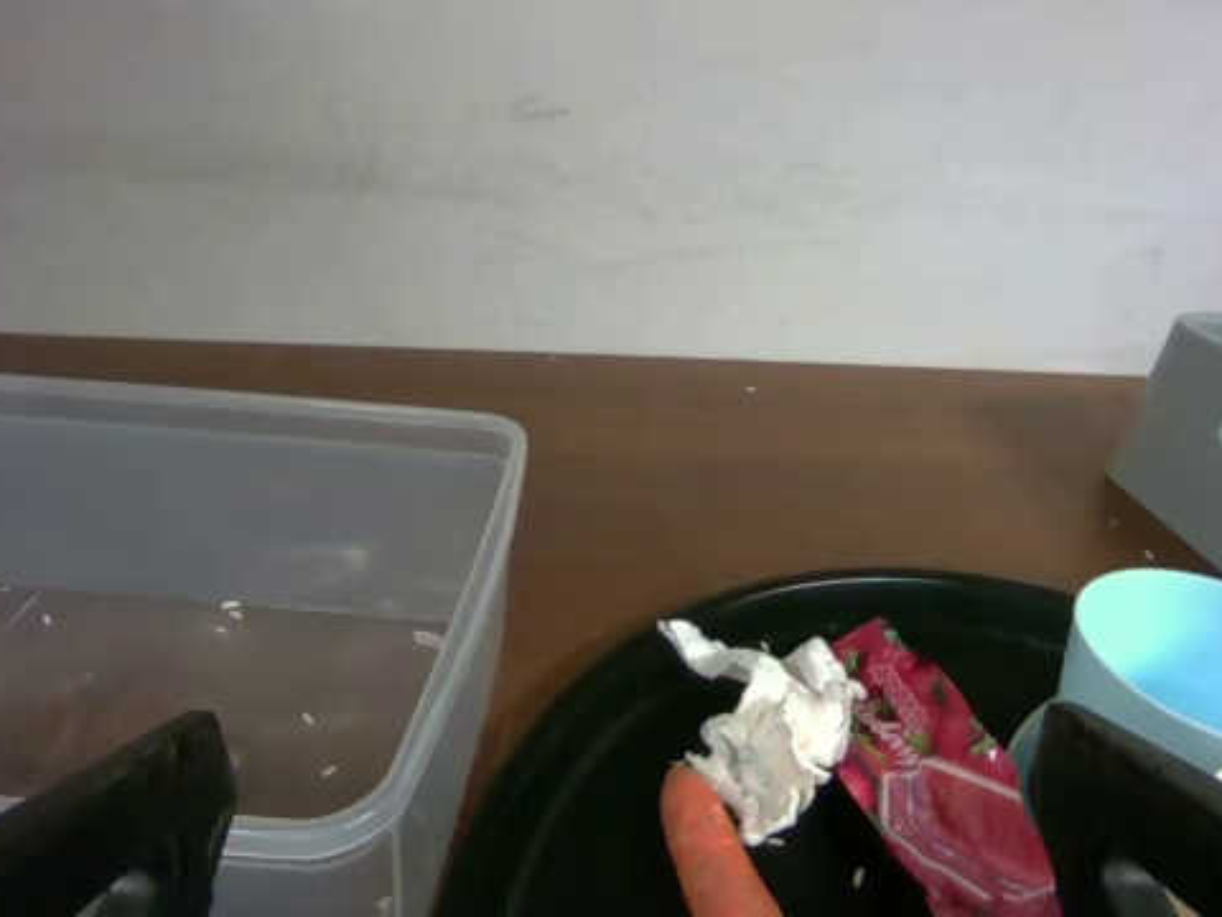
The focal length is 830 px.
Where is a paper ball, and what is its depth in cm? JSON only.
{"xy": [770, 734], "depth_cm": 28.5}
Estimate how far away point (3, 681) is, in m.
0.327
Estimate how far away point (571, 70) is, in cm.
53.2
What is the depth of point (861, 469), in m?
0.506
